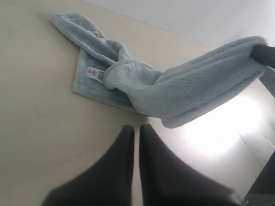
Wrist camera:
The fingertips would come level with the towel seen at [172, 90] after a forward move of 26.5 centimetres.
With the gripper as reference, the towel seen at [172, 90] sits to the right.
